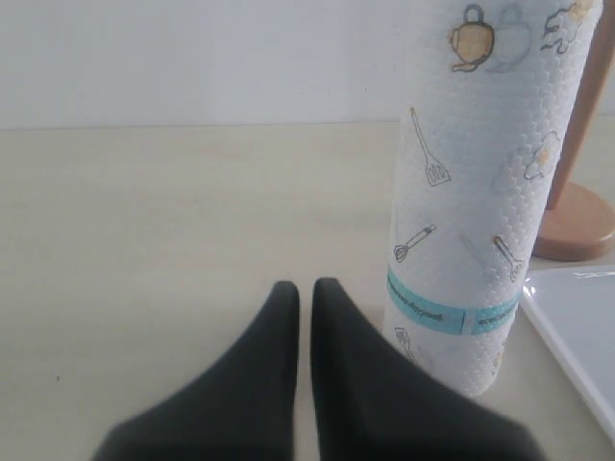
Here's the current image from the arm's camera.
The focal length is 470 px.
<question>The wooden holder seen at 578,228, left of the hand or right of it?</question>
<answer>Right.</answer>
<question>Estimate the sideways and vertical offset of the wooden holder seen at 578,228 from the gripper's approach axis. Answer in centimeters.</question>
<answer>24.0 cm to the right and 9.3 cm down.</answer>
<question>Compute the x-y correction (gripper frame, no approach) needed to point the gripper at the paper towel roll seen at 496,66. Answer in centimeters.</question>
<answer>7.5 cm to the right and 5.8 cm up.</answer>
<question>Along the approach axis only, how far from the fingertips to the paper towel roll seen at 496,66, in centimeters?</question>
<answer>9.9 cm.</answer>
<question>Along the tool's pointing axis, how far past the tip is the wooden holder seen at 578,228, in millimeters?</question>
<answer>290 mm.</answer>
